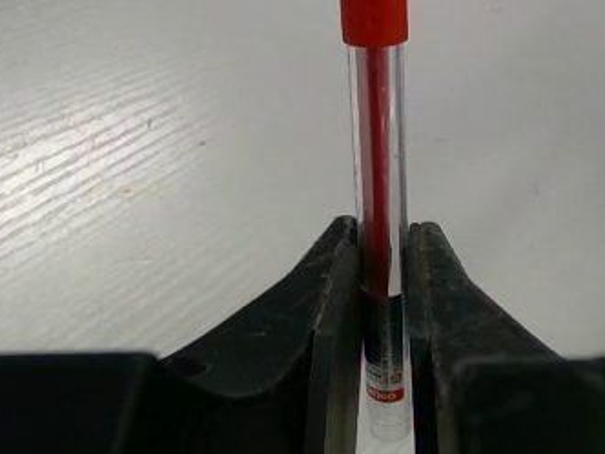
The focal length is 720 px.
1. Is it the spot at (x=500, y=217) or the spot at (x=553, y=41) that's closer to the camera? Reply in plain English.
Measured from the camera, the closer of the spot at (x=500, y=217) and the spot at (x=553, y=41) is the spot at (x=500, y=217).
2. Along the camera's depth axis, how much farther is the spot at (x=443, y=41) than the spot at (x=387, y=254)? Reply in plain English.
With the spot at (x=387, y=254) set to zero depth, the spot at (x=443, y=41) sits at 10.5 inches.
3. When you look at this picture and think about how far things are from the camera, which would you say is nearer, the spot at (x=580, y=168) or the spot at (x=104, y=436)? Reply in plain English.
Between the spot at (x=580, y=168) and the spot at (x=104, y=436), the one more in the foreground is the spot at (x=104, y=436).
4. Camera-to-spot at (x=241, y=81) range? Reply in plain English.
Measured from the camera, the spot at (x=241, y=81) is 12.7 inches away.
